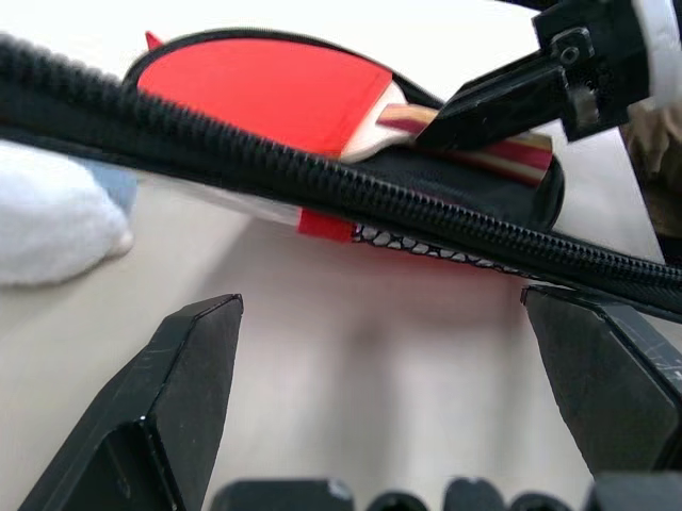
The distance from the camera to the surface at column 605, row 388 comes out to 7.2 cm.
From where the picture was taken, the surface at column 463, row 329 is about 16.5 cm away.
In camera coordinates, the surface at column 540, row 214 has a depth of 19.4 cm.
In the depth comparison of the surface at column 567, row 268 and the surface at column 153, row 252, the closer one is the surface at column 567, row 268.
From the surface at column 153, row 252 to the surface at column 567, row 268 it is 14.8 cm.
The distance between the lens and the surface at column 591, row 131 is 17.5 cm.
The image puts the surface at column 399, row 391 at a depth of 14.5 cm.
